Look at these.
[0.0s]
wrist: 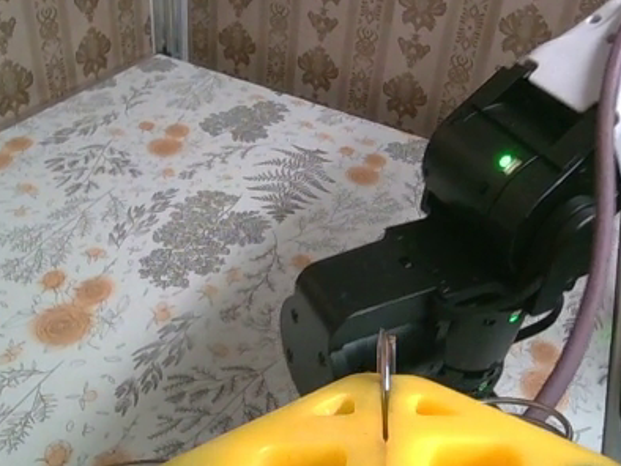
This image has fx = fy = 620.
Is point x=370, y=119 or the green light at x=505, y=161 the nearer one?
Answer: Going with the green light at x=505, y=161.
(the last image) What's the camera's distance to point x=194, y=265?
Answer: About 59.6 centimeters.
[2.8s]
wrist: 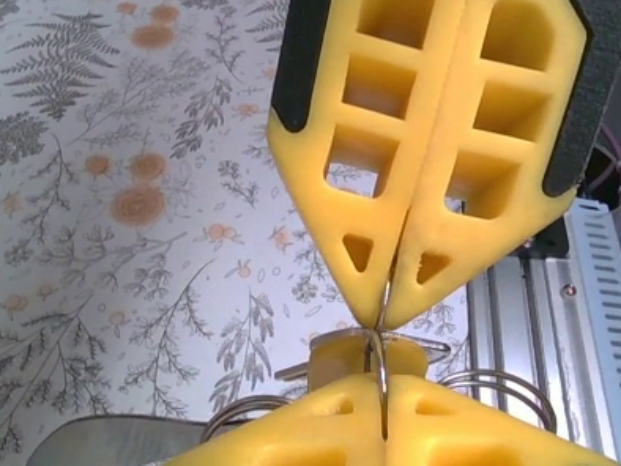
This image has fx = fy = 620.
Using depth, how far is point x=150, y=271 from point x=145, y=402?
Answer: It's about 9.5 centimeters.
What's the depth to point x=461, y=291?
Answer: Estimated at 45.2 centimeters.
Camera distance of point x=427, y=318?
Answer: 43.8 centimeters, roughly.
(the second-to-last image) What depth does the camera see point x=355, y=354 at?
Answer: That's 26.2 centimeters.
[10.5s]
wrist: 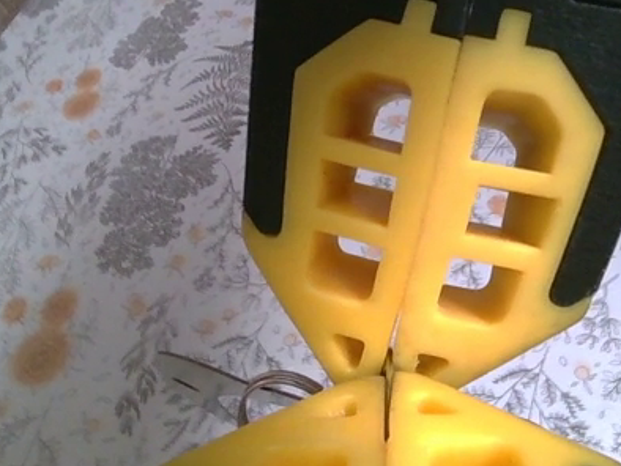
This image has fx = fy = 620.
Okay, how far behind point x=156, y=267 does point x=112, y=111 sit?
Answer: Just about 12.4 centimeters.
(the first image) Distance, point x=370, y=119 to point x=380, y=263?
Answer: roughly 67.9 centimeters
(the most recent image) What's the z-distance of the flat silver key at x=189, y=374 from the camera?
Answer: That's 46.1 centimeters.
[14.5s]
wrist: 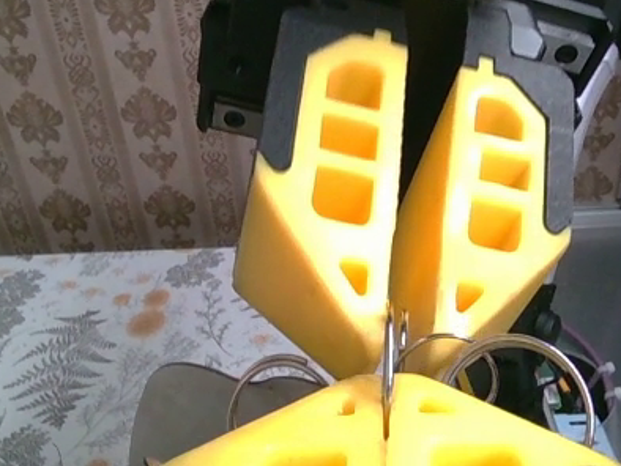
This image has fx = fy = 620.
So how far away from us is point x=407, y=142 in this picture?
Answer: That's 16.0 centimeters.
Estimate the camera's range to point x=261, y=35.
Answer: About 14.7 centimeters.
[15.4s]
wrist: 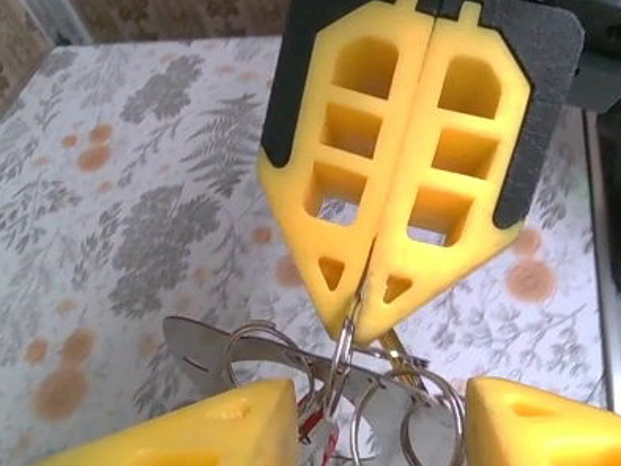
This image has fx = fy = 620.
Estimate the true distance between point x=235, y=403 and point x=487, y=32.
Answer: Just about 7.3 centimeters.
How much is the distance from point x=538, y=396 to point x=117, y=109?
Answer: ~75.5 centimeters
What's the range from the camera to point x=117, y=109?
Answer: It's 76.7 centimeters away.
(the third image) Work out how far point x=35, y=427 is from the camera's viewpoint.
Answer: Looks like 46.6 centimeters.
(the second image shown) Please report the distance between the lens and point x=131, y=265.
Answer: That's 45.4 centimeters.
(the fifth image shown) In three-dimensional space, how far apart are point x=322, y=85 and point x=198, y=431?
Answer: My estimate is 6.2 centimeters.
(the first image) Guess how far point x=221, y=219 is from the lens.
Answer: Depth: 65.2 centimeters.
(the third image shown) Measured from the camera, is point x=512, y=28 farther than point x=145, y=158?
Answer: nope
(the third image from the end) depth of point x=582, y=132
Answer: I'd estimate 7.0 centimeters.
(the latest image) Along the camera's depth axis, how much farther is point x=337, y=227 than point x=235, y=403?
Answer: 2.8 centimeters behind.
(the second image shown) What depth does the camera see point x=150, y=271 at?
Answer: Point x=150, y=271 sits about 45.2 centimeters away.
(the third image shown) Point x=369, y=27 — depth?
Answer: I'd say 7.2 centimeters.
